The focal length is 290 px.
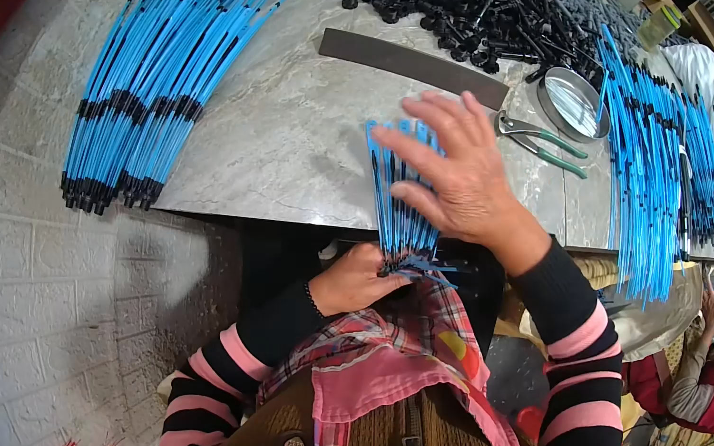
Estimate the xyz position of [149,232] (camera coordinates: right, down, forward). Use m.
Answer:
(-0.433, 0.020, 0.497)

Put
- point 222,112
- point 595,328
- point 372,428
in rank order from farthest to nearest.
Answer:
point 222,112, point 595,328, point 372,428

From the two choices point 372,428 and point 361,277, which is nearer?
point 372,428

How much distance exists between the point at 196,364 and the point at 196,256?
52.6 centimetres

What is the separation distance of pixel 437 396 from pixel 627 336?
555 millimetres

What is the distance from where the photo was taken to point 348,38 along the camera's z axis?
315mm

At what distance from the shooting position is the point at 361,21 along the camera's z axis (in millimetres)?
338

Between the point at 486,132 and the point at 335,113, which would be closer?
the point at 486,132

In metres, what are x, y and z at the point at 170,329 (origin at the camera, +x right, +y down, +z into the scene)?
(-0.458, 0.256, 0.572)

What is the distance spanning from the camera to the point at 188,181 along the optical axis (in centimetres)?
30.3

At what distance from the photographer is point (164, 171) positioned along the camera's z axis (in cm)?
28.9

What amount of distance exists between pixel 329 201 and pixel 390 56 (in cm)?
19.5

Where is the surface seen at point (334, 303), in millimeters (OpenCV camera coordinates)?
(-24, 84, 298)

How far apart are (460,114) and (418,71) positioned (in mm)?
130

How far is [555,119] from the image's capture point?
32.8cm

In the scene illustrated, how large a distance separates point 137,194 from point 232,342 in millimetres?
208

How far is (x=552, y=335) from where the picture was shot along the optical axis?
0.24 m

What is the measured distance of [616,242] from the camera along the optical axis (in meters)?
0.31

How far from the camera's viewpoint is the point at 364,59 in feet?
1.04

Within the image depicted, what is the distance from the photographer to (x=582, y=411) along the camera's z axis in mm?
163

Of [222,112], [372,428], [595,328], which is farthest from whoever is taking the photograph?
[222,112]

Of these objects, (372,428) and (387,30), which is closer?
(372,428)

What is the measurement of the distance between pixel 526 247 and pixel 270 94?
12.79 inches
